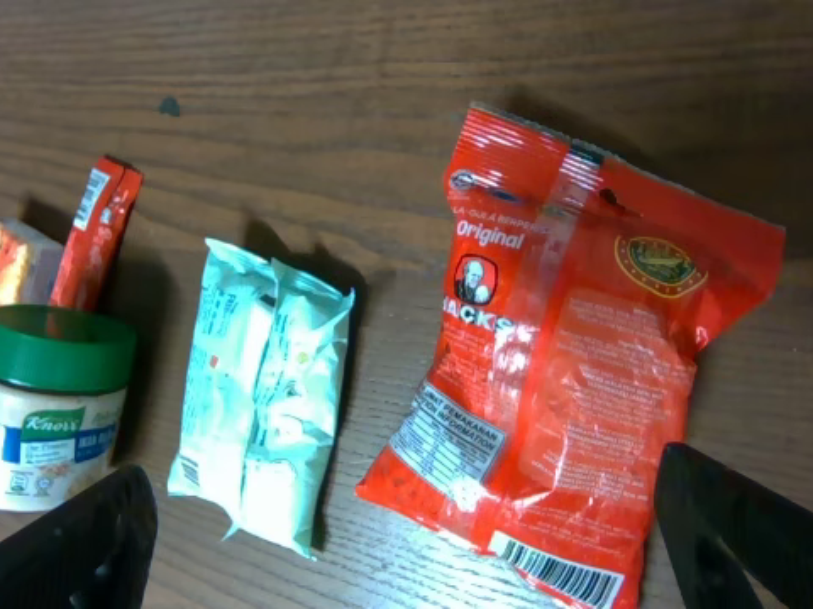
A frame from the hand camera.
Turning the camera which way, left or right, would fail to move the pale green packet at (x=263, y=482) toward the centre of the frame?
Right
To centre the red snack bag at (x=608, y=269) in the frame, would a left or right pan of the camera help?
Right
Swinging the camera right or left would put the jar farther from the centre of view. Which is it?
Right
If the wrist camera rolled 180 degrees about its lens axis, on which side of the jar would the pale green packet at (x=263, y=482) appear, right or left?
Left
